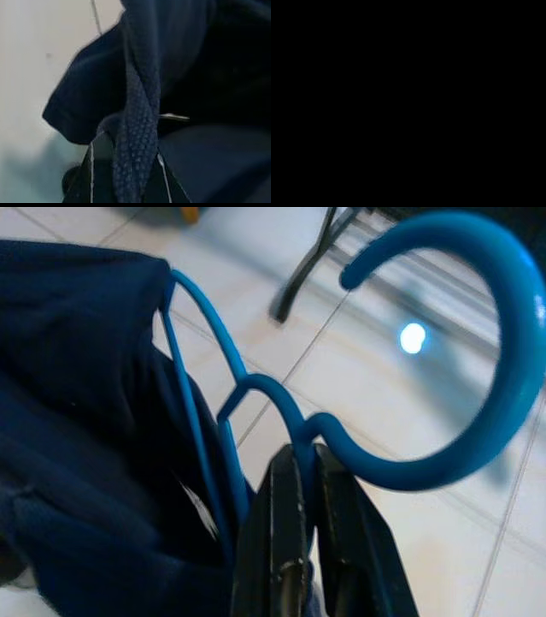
Input: In this picture, how far from the camera is point (102, 193)?
Output: Approximately 7.3cm
Input: What distance separates point (75, 188) from the camera?
Output: Approximately 7.5cm
Input: distance from camera to point (23, 83)?
Output: Approximately 62.9cm
Input: Depth estimate for point (5, 24), please.
Output: Approximately 63.6cm
